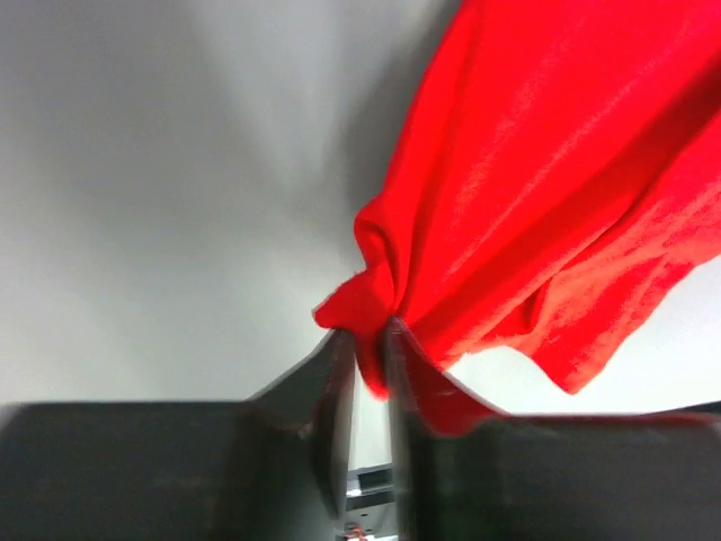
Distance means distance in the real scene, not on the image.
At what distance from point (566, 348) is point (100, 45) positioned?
8.22 inches

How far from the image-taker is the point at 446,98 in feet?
0.43

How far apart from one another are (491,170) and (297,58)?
0.223ft

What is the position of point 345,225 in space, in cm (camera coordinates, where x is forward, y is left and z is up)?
(16.6, 0.8, 1.7)

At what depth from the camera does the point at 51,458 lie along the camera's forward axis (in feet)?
0.10

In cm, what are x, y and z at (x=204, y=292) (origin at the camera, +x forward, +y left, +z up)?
(18.0, 6.6, -0.9)

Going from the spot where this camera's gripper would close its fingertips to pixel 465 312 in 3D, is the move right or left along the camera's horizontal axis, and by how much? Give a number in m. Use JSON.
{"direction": "right", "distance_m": 0.035}

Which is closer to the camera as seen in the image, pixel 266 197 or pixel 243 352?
pixel 266 197

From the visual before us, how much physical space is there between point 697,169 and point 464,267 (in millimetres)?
87

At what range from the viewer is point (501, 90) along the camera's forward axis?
128 mm

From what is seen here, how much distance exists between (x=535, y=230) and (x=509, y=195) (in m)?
0.02

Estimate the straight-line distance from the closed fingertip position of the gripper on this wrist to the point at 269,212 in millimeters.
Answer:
54

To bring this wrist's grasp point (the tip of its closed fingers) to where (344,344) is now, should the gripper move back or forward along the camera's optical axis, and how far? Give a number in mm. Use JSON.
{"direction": "back", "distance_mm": 33}

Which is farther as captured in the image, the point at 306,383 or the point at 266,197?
the point at 266,197

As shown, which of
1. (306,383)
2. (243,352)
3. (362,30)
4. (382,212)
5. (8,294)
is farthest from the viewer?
(243,352)

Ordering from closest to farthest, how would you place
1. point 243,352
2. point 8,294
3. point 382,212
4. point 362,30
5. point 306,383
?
point 306,383 → point 362,30 → point 382,212 → point 8,294 → point 243,352

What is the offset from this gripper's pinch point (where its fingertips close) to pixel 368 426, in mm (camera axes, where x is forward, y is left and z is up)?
(132, -1, -80)

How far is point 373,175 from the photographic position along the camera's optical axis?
15.3 cm

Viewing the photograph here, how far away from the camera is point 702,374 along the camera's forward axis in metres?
0.30

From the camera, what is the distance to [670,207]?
157 millimetres

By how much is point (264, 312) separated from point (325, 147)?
3.28 inches

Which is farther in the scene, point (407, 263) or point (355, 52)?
point (407, 263)

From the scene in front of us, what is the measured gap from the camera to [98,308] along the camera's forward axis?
177 millimetres

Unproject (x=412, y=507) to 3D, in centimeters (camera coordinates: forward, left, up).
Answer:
(6.7, -0.7, -3.6)

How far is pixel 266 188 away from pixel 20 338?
0.13 meters

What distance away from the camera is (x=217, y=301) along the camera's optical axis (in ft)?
0.60

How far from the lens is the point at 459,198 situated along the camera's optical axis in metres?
0.14
